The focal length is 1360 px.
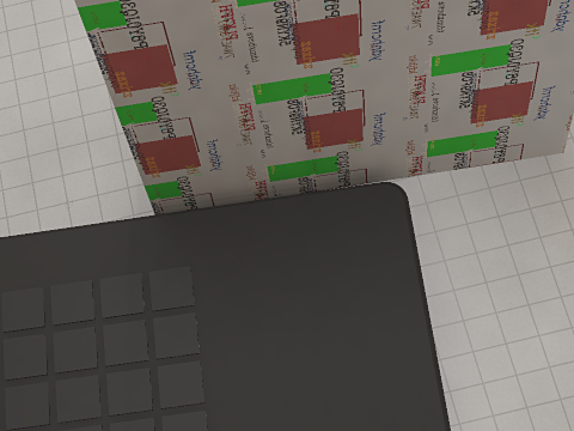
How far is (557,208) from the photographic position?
52.7cm

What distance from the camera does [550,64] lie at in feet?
1.54

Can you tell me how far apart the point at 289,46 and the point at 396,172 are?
0.11 metres

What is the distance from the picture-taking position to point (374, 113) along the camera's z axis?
48.5cm

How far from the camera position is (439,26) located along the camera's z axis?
43.9 cm

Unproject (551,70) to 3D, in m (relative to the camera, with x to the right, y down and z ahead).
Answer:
(0.092, -0.051, 0.475)

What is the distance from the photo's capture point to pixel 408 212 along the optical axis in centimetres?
51.8

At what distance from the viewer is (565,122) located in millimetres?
512

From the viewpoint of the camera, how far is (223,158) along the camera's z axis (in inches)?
19.68

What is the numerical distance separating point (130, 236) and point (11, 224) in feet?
0.18

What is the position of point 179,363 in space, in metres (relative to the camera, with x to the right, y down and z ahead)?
(-0.039, 0.054, 0.498)

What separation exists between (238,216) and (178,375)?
0.220 ft

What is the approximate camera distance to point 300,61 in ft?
1.46

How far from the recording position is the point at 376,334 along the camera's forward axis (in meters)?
0.50

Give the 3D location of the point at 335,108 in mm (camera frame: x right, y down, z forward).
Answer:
(17, -38, 478)
